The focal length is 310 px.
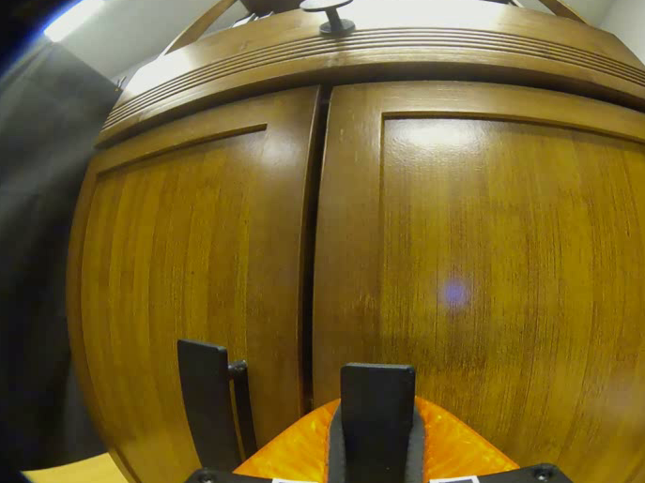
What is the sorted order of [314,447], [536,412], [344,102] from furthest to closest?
[344,102], [536,412], [314,447]

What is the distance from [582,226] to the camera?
0.450ft

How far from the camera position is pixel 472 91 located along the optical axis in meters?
0.17

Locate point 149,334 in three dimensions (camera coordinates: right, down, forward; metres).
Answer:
(-0.148, 0.081, 0.211)

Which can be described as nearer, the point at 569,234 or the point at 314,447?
the point at 314,447

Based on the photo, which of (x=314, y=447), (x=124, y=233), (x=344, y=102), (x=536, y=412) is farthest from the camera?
(x=124, y=233)

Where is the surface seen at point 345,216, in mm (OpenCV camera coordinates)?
(14, -17, 180)

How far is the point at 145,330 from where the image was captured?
213 millimetres

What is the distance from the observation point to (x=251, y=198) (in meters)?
0.20

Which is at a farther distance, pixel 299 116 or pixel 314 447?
pixel 299 116

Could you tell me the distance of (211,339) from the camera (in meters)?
0.19

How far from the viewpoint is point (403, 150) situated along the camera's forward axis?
0.18 metres

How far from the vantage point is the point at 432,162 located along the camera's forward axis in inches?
6.81

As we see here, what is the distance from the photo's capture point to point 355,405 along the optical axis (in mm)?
104

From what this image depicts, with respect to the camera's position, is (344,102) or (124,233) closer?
(344,102)

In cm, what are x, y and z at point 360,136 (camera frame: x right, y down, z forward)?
(2.2, -8.0, 18.9)

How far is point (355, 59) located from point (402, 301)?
0.20 meters

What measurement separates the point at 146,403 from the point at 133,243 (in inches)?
6.48

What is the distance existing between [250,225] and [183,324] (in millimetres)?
97

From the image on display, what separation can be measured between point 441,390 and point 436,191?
134 mm

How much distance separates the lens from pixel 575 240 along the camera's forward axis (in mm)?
137

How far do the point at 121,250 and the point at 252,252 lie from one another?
155 mm

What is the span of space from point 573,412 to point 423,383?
0.11 m
